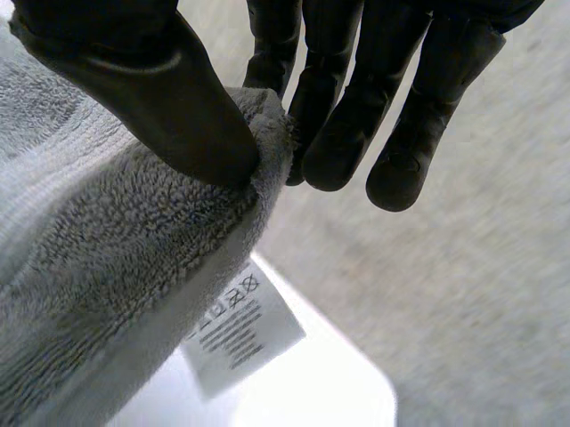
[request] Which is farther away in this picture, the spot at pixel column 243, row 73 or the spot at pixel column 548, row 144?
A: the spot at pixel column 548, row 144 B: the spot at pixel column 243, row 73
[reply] B
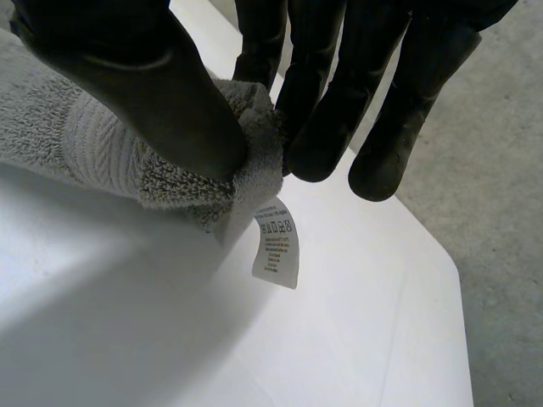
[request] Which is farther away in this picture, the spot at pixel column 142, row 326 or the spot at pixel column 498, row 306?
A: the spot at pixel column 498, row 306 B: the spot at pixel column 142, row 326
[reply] A
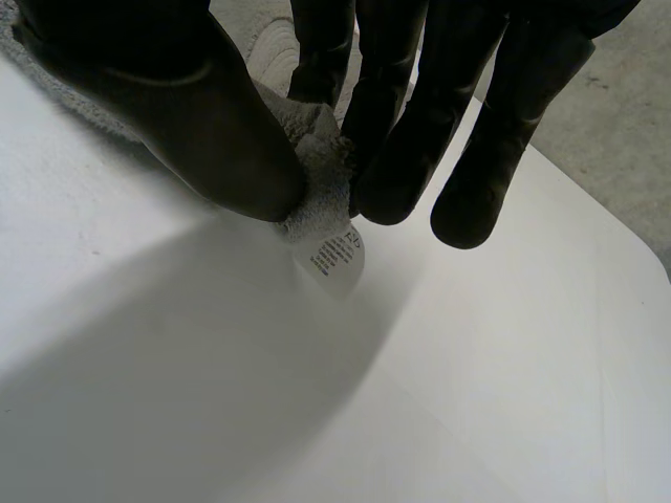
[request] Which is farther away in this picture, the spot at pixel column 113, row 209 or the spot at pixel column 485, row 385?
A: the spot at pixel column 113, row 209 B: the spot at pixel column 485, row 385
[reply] B
